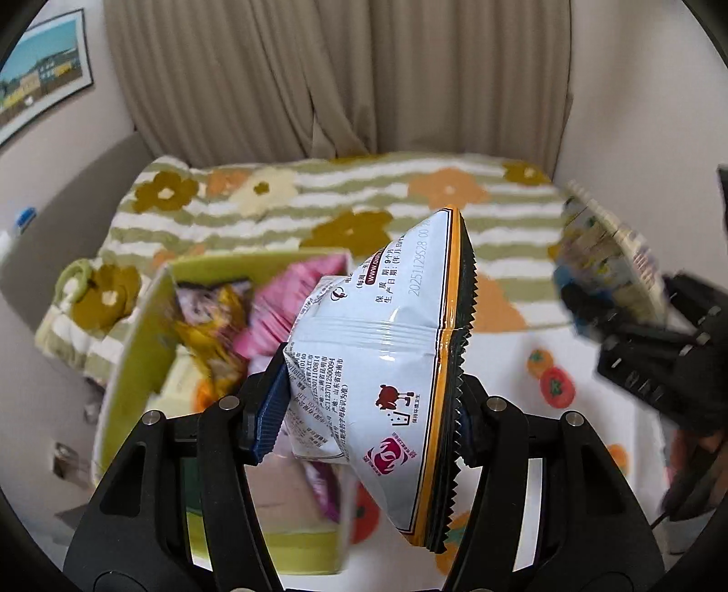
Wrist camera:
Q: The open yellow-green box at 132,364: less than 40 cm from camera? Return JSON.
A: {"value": true}
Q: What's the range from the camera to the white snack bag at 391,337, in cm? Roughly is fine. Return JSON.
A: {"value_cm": 7}
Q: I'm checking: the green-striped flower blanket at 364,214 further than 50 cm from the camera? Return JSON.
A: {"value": true}
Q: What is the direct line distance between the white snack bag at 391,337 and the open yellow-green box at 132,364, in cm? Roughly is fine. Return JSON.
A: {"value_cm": 32}
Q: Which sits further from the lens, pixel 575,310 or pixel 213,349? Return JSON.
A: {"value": "pixel 213,349"}
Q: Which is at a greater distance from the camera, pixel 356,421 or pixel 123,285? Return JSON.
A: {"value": "pixel 123,285"}
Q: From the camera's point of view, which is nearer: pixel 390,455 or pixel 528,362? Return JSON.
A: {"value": "pixel 390,455"}
